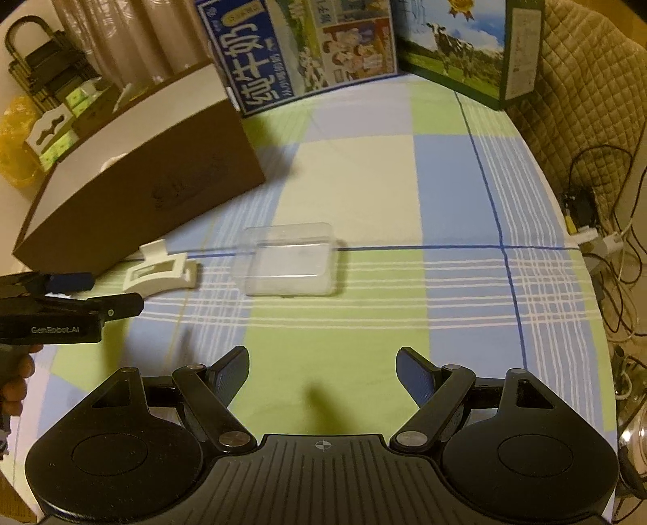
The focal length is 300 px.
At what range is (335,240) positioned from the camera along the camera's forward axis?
0.901 ft

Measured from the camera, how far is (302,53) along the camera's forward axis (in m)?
0.364

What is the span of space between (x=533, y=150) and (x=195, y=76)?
2.175ft

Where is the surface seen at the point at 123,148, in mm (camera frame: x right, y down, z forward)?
(-353, -233, 413)

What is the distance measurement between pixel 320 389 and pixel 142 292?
0.703 ft

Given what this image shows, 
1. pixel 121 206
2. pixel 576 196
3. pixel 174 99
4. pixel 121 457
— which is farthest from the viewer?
pixel 576 196

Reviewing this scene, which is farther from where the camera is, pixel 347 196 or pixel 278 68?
pixel 278 68

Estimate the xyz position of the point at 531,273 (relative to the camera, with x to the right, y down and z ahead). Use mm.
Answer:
(178, -5, 215)

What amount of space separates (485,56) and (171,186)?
430 mm

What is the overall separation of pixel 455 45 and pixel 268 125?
12.16 inches

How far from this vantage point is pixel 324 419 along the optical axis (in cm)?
19.6

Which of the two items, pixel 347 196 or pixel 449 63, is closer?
pixel 347 196

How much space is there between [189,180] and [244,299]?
0.147m

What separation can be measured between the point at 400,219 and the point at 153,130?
17.46 inches

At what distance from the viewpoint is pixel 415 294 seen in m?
0.231

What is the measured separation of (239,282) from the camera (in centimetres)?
27.3

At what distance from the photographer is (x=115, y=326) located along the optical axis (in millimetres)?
279

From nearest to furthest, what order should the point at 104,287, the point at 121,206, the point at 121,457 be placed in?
1. the point at 121,457
2. the point at 121,206
3. the point at 104,287

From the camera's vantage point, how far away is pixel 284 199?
1.035 feet

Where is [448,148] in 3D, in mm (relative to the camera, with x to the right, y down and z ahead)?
(147, -153, 309)

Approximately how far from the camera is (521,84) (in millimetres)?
308

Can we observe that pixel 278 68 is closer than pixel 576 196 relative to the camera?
Yes

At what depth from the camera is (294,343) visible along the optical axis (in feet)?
0.760
